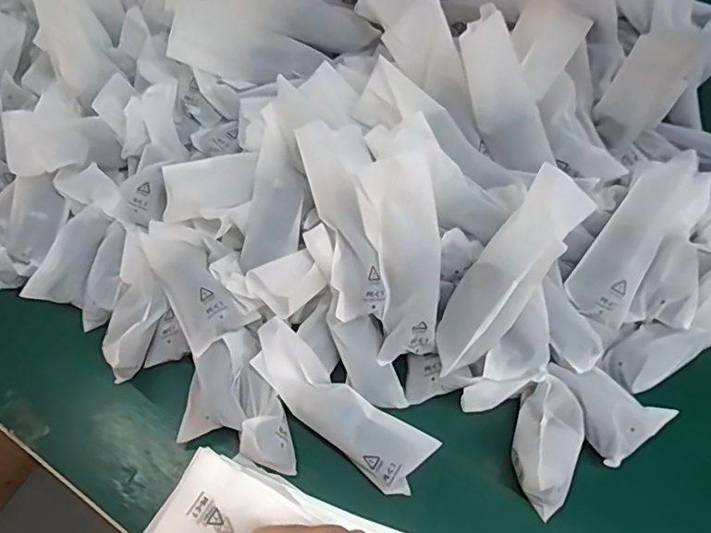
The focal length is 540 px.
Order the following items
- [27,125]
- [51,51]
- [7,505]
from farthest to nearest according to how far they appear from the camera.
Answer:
[7,505] > [51,51] > [27,125]

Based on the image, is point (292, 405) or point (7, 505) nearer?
point (292, 405)

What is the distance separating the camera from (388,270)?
1.262ft

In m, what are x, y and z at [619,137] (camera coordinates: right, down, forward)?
(0.227, -0.112, 0.492)

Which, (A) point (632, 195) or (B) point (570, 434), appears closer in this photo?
(B) point (570, 434)

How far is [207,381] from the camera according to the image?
1.269 feet

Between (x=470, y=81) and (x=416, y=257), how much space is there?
0.14m

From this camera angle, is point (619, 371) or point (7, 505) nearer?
point (619, 371)

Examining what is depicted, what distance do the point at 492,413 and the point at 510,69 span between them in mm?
253

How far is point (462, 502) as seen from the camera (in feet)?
1.26

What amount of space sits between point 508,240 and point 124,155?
1.101 ft

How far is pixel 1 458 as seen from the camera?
0.98 metres

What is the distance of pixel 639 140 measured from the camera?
520 millimetres

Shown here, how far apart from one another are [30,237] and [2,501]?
0.89m

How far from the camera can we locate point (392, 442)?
1.205 ft

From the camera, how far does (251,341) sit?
41.6cm

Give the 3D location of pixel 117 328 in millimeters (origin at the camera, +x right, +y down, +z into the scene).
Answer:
(-188, 49, 407)

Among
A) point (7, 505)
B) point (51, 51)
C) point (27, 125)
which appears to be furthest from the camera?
point (7, 505)

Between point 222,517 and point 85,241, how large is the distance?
258 millimetres

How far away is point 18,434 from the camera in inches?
15.59

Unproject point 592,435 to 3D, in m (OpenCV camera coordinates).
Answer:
(0.161, 0.117, 0.385)

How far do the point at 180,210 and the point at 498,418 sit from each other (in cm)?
28.9

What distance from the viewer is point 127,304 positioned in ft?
1.39
